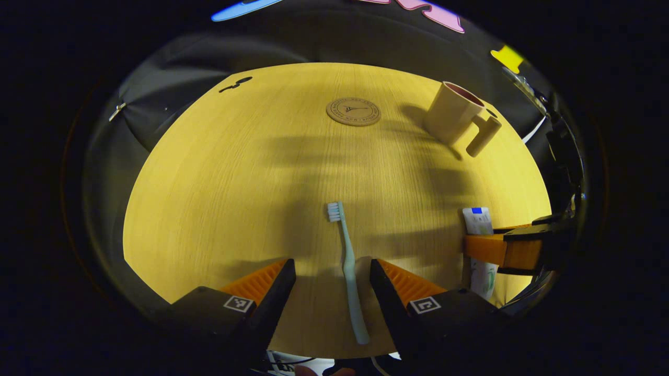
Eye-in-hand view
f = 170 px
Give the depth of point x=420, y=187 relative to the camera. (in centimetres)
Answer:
19.0cm.
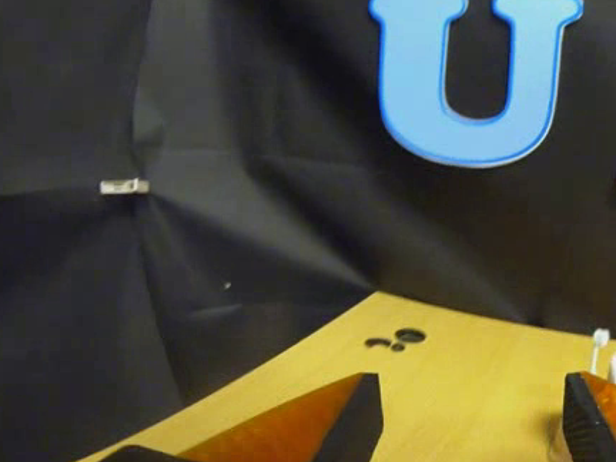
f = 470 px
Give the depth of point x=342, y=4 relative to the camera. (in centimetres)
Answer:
67.9cm.
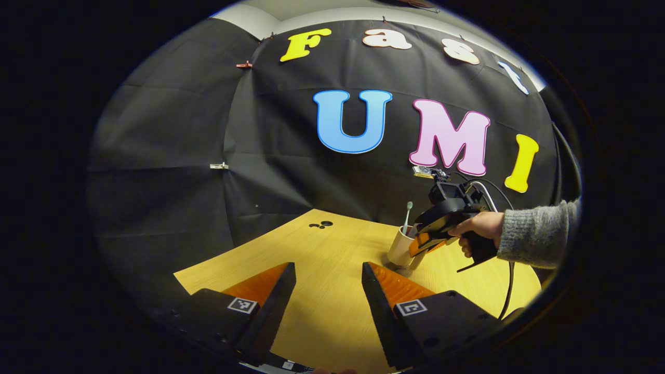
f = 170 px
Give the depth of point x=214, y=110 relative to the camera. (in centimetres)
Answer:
55.4cm.
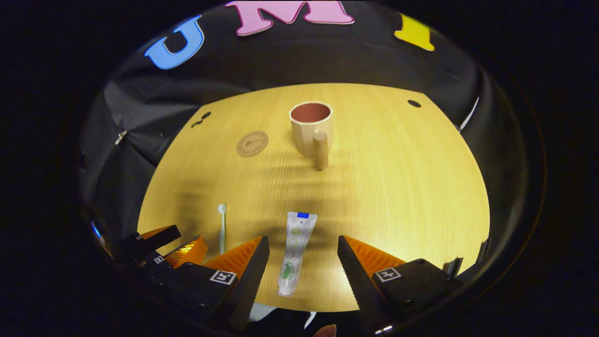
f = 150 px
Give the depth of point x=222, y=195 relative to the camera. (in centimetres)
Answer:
30.1cm.
